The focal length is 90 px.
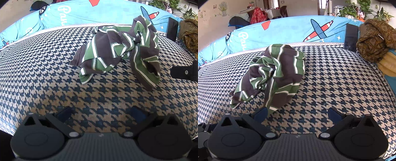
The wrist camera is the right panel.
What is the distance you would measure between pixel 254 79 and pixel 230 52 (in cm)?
51.9

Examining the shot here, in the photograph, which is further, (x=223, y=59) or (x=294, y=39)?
(x=223, y=59)

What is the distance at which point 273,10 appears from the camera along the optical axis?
178.5cm

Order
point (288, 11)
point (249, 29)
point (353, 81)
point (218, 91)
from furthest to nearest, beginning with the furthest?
point (288, 11) > point (249, 29) > point (218, 91) > point (353, 81)

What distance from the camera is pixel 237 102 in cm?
22.6

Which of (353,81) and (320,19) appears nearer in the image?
(353,81)

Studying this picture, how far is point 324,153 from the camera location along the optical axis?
36 mm

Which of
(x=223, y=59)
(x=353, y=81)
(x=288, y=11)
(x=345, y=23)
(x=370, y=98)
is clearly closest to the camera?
(x=370, y=98)

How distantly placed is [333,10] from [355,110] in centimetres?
218.7

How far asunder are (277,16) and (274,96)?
2.544 meters

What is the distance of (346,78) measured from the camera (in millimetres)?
261

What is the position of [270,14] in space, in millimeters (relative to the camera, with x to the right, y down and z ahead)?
(-642, -1593, 1764)

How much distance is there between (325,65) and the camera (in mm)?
317

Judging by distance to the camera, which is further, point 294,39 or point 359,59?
point 294,39

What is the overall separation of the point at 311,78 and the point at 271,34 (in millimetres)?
382

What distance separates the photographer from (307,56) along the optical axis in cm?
37.7

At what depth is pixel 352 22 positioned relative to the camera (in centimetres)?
38.2

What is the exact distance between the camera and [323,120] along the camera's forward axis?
0.586 ft

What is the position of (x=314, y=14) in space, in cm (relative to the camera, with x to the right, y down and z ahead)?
(77.5, -295.5, 327.5)

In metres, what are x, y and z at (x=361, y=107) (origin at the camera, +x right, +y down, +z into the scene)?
(0.157, 0.064, 0.181)

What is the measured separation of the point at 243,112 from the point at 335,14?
2.228m

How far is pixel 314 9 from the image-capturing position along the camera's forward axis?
3.136m

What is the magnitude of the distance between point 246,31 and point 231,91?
1.339ft
